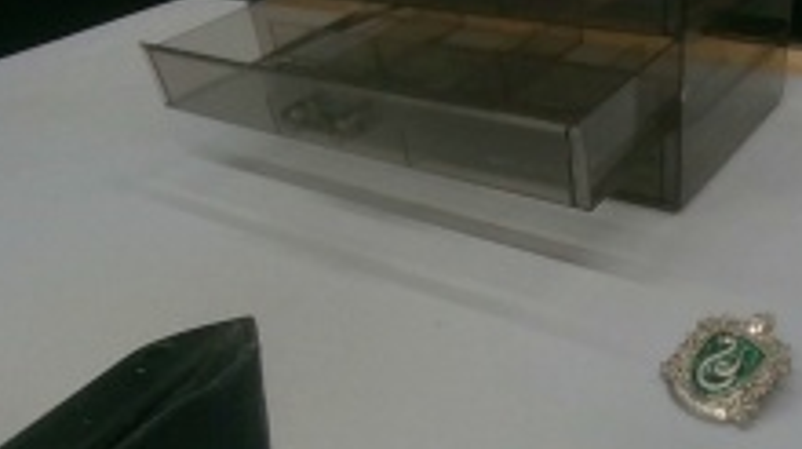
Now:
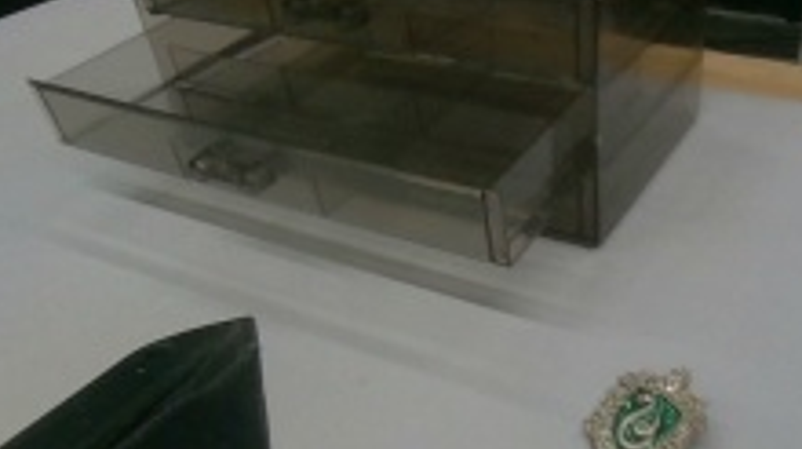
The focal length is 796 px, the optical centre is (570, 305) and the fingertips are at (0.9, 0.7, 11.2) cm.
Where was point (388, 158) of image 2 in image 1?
[473, 104]
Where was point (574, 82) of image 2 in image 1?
[661, 35]
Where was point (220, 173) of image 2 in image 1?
[312, 122]
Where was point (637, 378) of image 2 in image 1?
[719, 321]
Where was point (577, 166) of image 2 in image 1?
[661, 124]
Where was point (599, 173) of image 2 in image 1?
[683, 132]
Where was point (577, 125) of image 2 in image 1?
[663, 83]
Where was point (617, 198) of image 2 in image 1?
[699, 167]
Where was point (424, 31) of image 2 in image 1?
out of view
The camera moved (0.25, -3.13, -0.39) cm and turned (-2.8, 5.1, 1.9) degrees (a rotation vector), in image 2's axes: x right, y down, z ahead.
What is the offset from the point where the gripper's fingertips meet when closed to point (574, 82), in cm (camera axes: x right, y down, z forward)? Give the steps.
Match in image 1: (661, 35)
Lens distortion: small
Corrected for the turn = (661, 35) rotated by (2.8, -5.1, -1.9) degrees = (581, -9)
Shift in y = -9 − 82 = -91 px
Pixels from centre = -9 − 305 = -314 px
Depth = (focal length × move down − pixels from centre × move ahead) ÷ shift = (796 × (-3.13) − (-314) × (-0.39)) ÷ (-91) = (-2491.48 − 122.46) ÷ (-91) = -2613.94 ÷ (-91) = 28.7 cm
Right of the camera = (x − centre x) × depth ÷ focal length = (574 − 570) × 28.7 ÷ 796 = 0.1 cm
Down from the camera = (y − centre y) × depth ÷ focal length = (82 − 305) × 28.7 ÷ 796 = -8.0 cm
Offset = (right, down, depth) − fingertips = (0.1, -8.0, 28.7) − (0.9, 0.7, 11.2) = (-0.8, -8.7, 17.5) cm
Would the fingertips close on that exact spot? no
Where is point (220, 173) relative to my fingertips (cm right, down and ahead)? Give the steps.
Match in image 1: (312, 122)
Lens distortion: small
Corrected for the turn = (312, 122) rotated by (2.8, -5.1, -1.9) degrees = (220, 84)
Shift in y = 84 − 173 = -89 px
Pixels from centre = 84 − 305 = -221 px
Depth = (focal length × move down − pixels from centre × move ahead) ÷ shift = (796 × (-3.13) − (-221) × (-0.39)) ÷ (-89) = (-2491.48 − 86.19) ÷ (-89) = -2577.67 ÷ (-89) = 29.0 cm
Right of the camera ≈ -12.9 cm
Down from the camera ≈ -4.9 cm
Offset = (right, down, depth) − fingertips = (-12.9, -4.9, 29.0) − (0.9, 0.7, 11.2) = (-13.8, -5.6, 17.8) cm
Would the fingertips close on that exact spot? no
